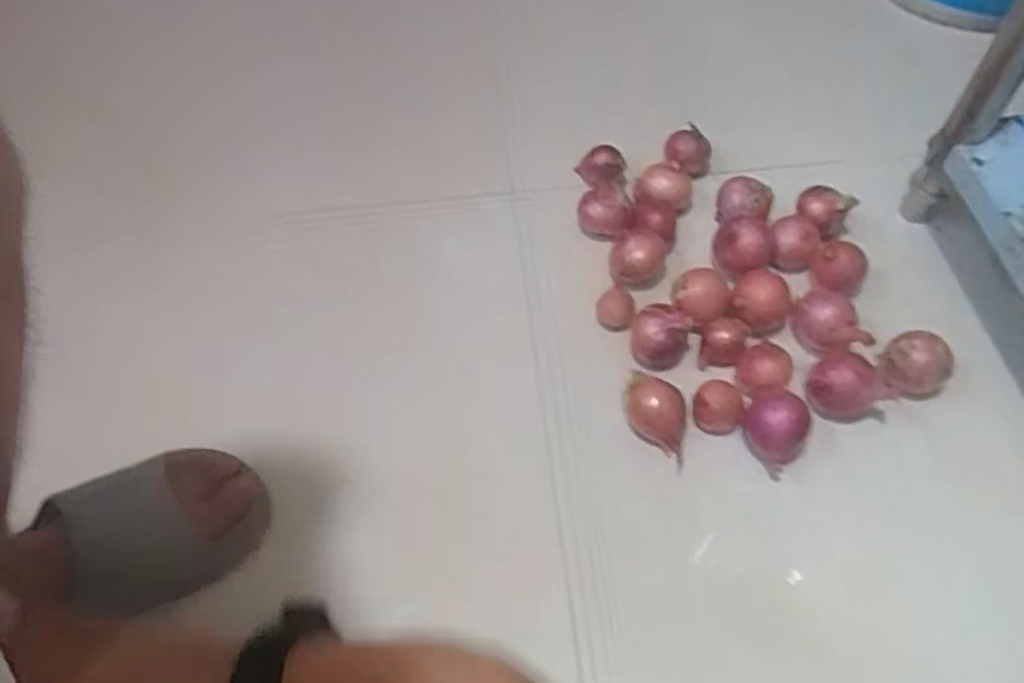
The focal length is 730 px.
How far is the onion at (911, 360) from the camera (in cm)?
62.2
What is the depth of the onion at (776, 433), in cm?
59.8
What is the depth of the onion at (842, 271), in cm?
68.1
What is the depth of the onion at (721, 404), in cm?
60.7
